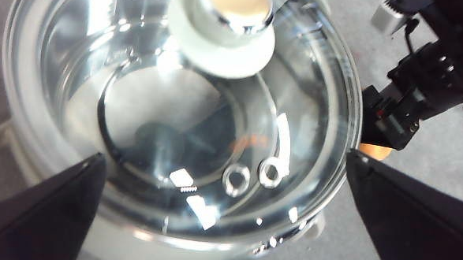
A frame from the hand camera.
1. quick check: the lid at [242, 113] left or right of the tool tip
Right
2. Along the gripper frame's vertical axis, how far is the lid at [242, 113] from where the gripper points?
Down: 7.4 cm
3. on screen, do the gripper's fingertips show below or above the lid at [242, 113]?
Below
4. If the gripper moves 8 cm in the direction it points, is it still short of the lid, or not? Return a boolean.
True
